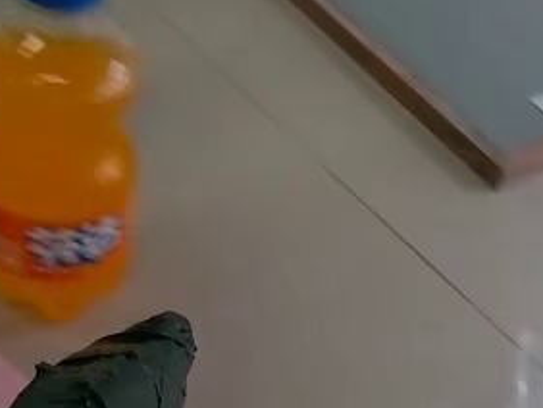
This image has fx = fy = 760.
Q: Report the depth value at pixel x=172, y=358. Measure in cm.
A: 9.5
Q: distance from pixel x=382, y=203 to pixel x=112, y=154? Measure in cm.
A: 18.8
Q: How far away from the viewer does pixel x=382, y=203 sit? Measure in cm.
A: 43.2
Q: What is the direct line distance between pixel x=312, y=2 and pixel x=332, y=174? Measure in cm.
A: 18.4
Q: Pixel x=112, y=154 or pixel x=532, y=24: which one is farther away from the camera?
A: pixel x=532, y=24
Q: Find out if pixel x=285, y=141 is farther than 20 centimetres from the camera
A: Yes
